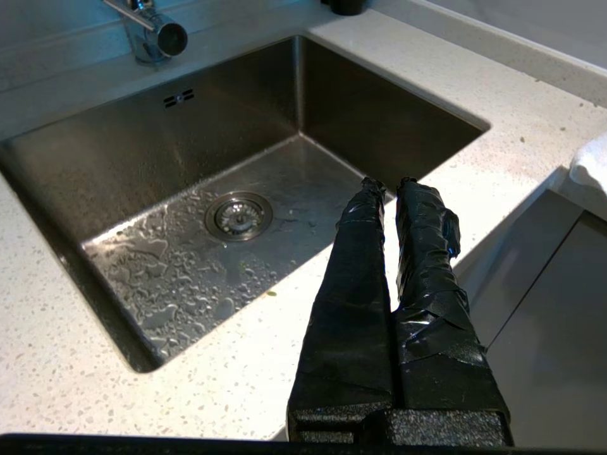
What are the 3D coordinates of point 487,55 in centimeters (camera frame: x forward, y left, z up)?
(65.2, -29.9, 28.1)

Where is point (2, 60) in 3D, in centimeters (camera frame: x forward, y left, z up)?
(57.8, 39.2, 21.8)

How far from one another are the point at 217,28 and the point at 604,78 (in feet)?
1.99

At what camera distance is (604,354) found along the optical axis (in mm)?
588

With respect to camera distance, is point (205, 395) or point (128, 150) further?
point (128, 150)

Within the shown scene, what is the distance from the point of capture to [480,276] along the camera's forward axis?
681mm

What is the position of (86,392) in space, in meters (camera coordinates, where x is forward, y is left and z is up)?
(0.310, 0.157, -0.120)

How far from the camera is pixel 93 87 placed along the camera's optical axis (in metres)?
0.60

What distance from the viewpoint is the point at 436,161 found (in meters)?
0.63

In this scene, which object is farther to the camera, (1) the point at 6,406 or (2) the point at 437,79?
(2) the point at 437,79

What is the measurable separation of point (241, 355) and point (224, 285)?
31.8 centimetres

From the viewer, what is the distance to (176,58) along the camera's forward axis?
0.66m

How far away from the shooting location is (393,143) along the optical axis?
26.97 inches

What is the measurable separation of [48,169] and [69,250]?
0.408 feet

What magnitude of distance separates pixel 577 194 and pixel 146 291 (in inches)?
23.53

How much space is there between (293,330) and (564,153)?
406mm

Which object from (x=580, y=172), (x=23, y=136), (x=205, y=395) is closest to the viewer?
(x=205, y=395)

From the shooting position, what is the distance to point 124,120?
2.037ft

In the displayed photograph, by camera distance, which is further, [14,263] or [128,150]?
[128,150]

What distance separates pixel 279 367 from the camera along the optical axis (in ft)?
1.03

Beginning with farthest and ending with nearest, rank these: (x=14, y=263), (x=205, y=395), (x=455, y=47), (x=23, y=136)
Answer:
(x=455, y=47) > (x=23, y=136) > (x=14, y=263) > (x=205, y=395)

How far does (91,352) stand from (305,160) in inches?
22.02

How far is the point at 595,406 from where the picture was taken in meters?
0.65
